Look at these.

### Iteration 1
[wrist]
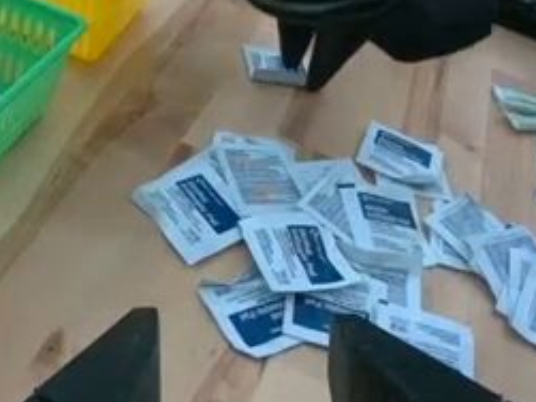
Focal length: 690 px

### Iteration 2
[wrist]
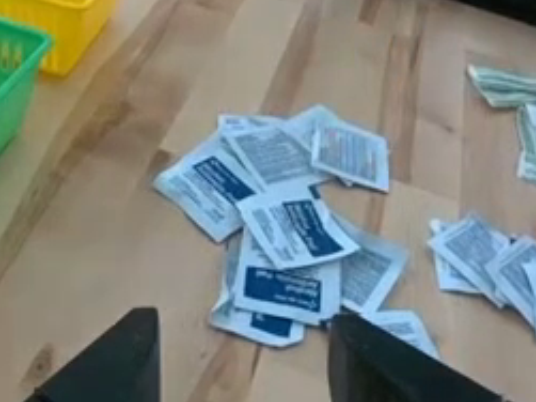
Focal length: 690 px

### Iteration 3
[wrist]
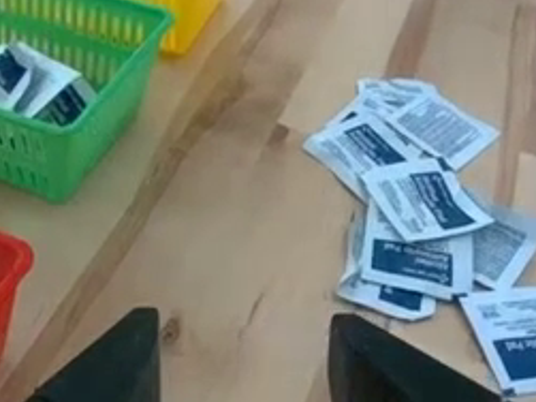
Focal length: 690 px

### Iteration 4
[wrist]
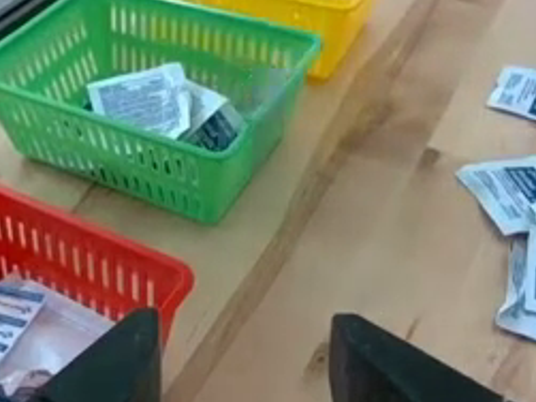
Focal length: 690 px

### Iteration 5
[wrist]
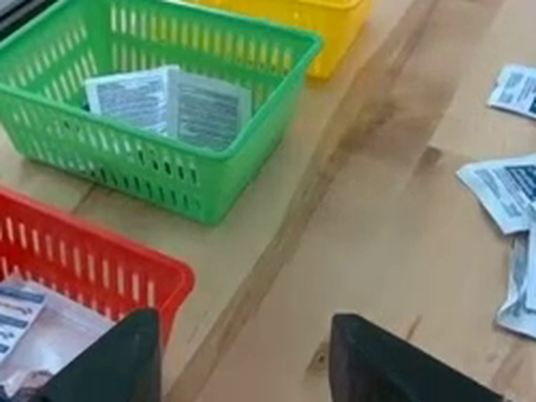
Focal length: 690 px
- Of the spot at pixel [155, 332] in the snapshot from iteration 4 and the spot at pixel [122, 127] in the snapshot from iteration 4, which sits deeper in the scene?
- The spot at pixel [122, 127] in the snapshot from iteration 4, I'd say.
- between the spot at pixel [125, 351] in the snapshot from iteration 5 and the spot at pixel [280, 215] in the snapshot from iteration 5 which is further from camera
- That's the spot at pixel [280, 215] in the snapshot from iteration 5.
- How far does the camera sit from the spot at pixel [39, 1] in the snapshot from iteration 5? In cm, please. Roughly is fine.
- Roughly 46 cm.
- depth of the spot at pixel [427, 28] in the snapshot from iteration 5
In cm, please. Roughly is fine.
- The spot at pixel [427, 28] in the snapshot from iteration 5 sits about 48 cm away.
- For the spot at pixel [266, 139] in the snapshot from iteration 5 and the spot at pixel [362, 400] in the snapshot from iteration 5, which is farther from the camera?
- Probably the spot at pixel [266, 139] in the snapshot from iteration 5.
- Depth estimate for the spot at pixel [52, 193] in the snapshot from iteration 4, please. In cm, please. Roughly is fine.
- Approximately 35 cm.
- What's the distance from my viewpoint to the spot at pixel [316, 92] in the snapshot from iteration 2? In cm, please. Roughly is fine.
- Roughly 47 cm.
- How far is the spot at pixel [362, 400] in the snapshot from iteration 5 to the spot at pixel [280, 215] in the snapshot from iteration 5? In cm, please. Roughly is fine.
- Roughly 26 cm in a straight line.
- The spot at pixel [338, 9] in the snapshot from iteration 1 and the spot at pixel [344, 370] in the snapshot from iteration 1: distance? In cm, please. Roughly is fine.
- Somewhere around 27 cm.
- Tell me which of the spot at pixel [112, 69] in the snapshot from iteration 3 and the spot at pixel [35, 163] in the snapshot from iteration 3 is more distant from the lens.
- The spot at pixel [112, 69] in the snapshot from iteration 3 is farther.
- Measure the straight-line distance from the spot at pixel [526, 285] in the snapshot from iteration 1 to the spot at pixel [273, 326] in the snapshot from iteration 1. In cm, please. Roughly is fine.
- Best guess: 15 cm.
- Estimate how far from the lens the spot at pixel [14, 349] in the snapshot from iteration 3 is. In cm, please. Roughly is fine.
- I'd estimate 26 cm.
